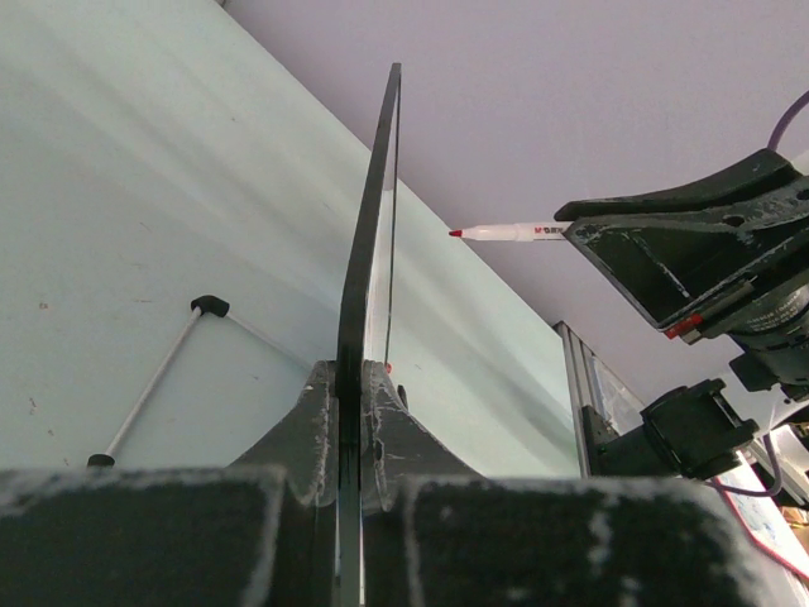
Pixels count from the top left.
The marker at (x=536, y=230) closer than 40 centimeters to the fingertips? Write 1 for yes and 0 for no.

1

